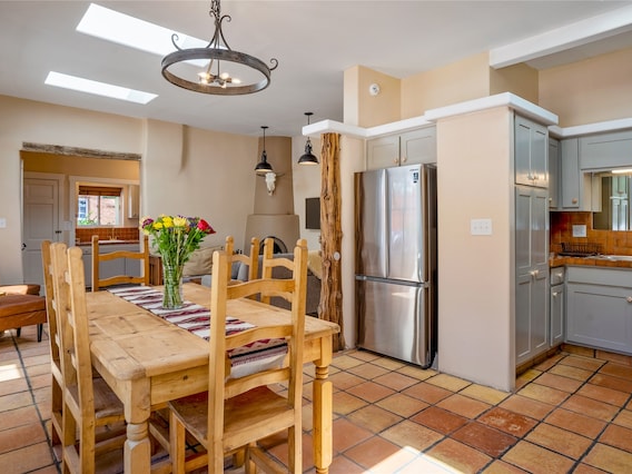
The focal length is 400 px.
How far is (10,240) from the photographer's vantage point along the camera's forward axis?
193 inches

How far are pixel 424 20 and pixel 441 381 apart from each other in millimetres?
2729

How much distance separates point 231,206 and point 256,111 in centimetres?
198

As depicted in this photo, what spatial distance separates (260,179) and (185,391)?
598 cm

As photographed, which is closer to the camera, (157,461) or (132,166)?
(157,461)

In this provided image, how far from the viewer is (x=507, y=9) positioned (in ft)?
9.17

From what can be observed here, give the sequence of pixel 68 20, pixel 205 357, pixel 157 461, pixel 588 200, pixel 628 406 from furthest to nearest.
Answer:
1. pixel 588 200
2. pixel 68 20
3. pixel 628 406
4. pixel 157 461
5. pixel 205 357

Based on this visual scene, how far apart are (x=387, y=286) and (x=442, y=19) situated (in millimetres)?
2149

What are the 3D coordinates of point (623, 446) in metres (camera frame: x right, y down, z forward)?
(1.64, 1.12, 2.11)

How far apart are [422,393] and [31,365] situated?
320 centimetres

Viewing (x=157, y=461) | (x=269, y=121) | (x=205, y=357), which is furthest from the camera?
(x=269, y=121)

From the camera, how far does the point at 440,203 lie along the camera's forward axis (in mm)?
3221

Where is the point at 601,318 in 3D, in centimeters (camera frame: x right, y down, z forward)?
(244, 70, 338)

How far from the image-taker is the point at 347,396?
2769mm

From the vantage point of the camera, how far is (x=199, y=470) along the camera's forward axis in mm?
1933

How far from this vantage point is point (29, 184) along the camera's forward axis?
7086 mm

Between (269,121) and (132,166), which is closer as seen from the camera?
(269,121)

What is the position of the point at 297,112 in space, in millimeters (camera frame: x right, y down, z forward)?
(-253, -1722, 5538)

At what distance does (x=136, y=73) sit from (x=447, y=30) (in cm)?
303

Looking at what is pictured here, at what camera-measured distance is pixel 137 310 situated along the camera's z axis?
2.11 meters

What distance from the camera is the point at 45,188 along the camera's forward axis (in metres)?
7.25

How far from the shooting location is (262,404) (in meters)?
1.63

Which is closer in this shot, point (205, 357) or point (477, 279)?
point (205, 357)
